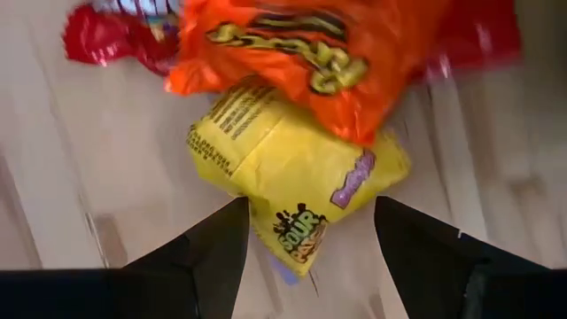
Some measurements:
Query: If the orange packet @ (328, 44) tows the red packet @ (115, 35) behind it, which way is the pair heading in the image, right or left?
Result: right
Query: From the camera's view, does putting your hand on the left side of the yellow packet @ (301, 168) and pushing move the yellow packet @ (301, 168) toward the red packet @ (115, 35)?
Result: no
